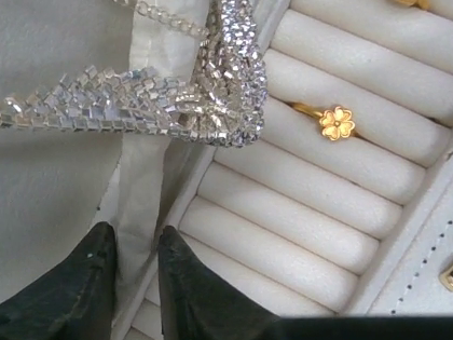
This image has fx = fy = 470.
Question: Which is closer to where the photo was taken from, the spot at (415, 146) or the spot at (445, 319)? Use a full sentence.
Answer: Between the spot at (415, 146) and the spot at (445, 319), the lens is nearest to the spot at (445, 319).

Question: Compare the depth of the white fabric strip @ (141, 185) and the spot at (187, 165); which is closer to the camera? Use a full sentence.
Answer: Comparing how far the white fabric strip @ (141, 185) and the spot at (187, 165) are from the camera, the nearer is the white fabric strip @ (141, 185).

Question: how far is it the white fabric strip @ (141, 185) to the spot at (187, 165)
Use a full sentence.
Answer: The segment joining the white fabric strip @ (141, 185) and the spot at (187, 165) has a length of 31 mm.

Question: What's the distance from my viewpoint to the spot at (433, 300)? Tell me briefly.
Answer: The spot at (433, 300) is at a depth of 144 mm.

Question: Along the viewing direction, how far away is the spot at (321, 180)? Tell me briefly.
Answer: The scene depth at the spot at (321, 180) is 152 mm.

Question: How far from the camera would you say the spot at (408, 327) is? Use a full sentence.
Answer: From where the picture was taken, the spot at (408, 327) is about 36 mm away.

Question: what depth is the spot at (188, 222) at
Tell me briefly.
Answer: The spot at (188, 222) sits 160 mm from the camera.

